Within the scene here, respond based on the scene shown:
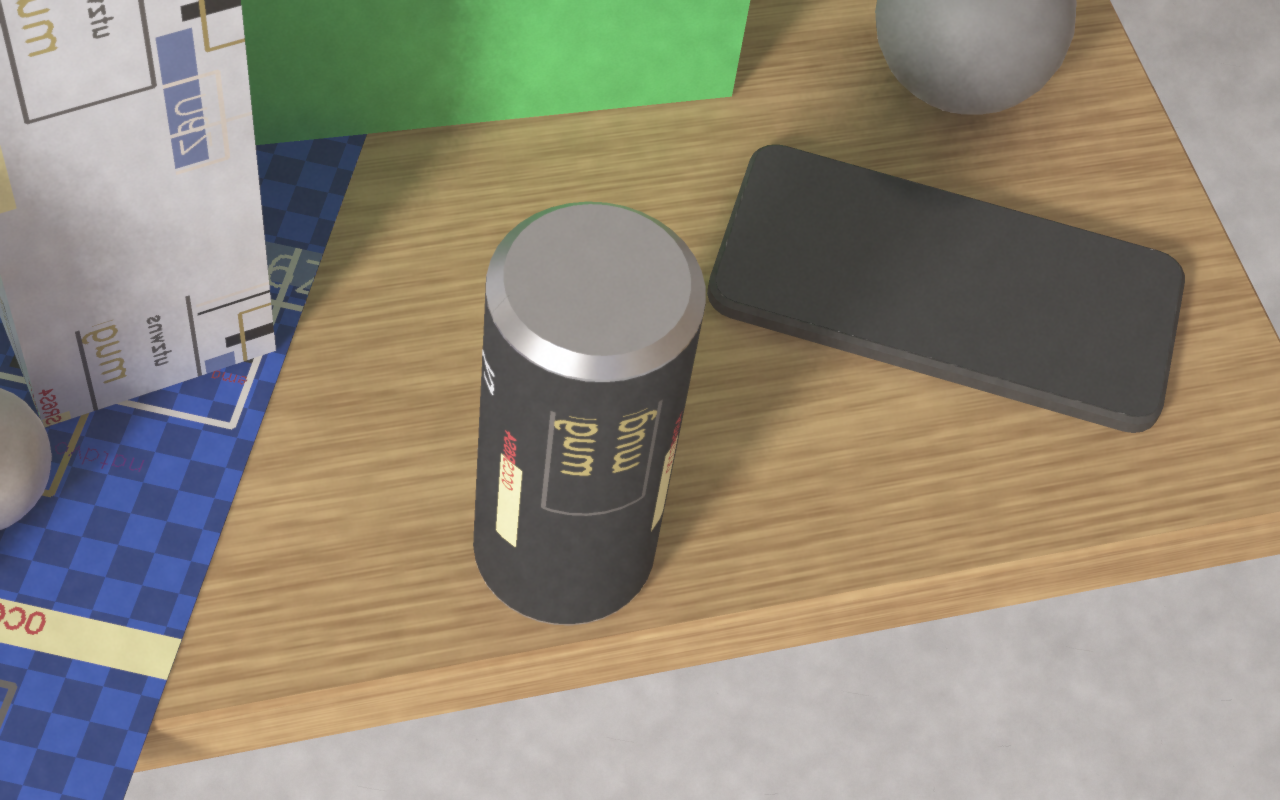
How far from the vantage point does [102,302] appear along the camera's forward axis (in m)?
0.57

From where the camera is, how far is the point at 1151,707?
1.57 meters

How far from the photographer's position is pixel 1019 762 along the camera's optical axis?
5.025 ft

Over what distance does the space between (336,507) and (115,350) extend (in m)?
0.08

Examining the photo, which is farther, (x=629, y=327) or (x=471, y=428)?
(x=471, y=428)

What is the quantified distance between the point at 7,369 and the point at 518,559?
0.17 metres

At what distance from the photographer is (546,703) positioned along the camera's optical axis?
1.52 m

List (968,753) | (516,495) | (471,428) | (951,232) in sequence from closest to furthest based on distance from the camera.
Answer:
(516,495) → (471,428) → (951,232) → (968,753)

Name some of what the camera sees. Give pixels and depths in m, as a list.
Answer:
- can [581,406]: 0.487 m

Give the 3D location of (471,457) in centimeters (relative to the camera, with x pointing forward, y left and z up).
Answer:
(61.4, 5.1, -1.7)

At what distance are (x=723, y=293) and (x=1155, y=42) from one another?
56.12 inches

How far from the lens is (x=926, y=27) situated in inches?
26.11

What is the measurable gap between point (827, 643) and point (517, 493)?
3.506 feet

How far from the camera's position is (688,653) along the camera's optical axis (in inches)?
23.80

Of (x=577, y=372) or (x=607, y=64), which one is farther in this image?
(x=607, y=64)

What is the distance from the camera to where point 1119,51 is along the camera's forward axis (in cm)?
73.2

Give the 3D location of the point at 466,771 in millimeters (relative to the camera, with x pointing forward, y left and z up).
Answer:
(1488, 126, -270)

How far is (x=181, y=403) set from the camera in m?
0.61
